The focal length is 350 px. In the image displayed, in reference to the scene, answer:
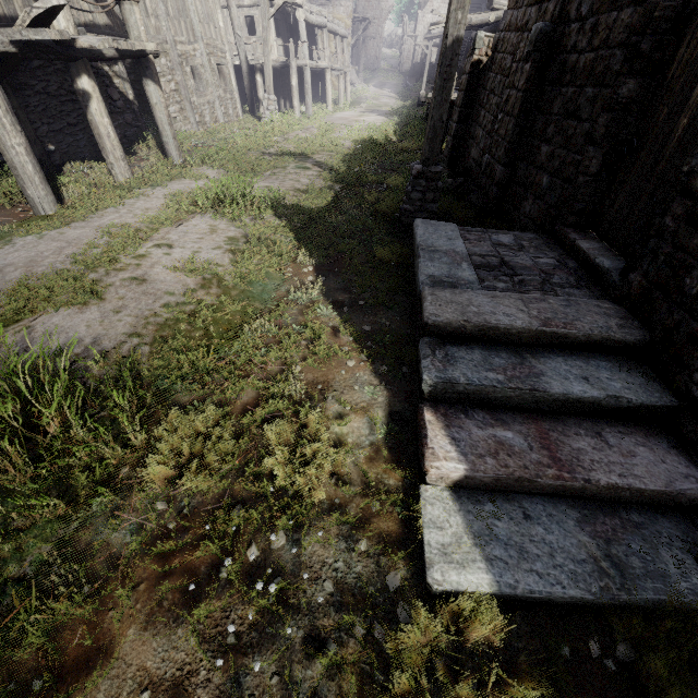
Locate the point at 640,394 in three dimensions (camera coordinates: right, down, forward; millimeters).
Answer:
(2725, 423, 3260)

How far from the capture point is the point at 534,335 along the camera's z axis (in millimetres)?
3678

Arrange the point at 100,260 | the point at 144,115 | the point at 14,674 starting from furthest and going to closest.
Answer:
the point at 144,115 → the point at 100,260 → the point at 14,674

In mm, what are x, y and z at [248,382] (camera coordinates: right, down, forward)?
(-1088, 359, 3764)

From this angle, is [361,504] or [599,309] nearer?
[361,504]

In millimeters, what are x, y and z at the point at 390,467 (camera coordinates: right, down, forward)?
(374, 1054, 3109)

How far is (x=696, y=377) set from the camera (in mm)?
3115

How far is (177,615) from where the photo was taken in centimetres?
228

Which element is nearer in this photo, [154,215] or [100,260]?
[100,260]

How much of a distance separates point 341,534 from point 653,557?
233cm

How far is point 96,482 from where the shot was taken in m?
2.78

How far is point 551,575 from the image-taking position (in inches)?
95.4

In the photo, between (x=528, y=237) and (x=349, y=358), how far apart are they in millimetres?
4011

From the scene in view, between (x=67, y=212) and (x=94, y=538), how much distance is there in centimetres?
617

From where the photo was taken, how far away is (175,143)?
32.8 feet

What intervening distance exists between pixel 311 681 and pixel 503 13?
963 inches

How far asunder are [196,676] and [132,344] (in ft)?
9.95

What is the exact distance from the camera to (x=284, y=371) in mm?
3984

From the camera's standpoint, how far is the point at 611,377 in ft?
11.2

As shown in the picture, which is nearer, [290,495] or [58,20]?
[290,495]

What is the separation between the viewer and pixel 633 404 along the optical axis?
323 centimetres

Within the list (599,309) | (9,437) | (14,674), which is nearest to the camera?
(14,674)

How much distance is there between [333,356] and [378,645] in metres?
2.73
